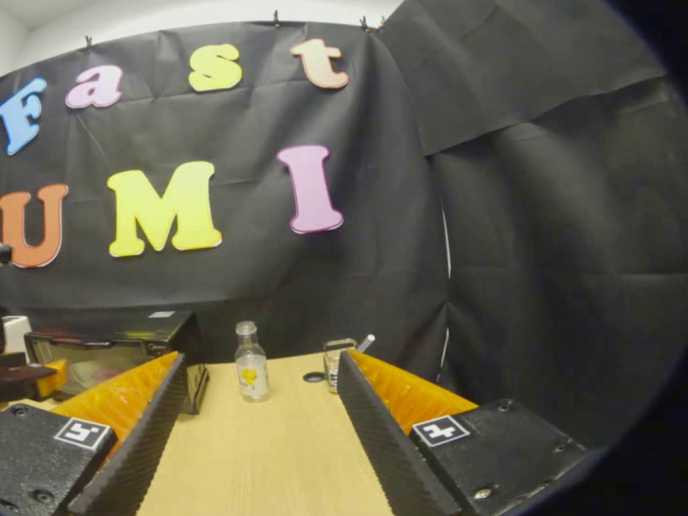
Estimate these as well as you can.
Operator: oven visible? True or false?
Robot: True.
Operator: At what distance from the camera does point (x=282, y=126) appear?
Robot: Approximately 84.9cm.
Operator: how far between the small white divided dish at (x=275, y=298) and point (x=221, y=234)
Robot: Not in frame.
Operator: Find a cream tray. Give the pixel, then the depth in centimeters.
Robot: Cream tray not found.
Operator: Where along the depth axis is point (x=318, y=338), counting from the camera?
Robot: Approximately 91.0cm.
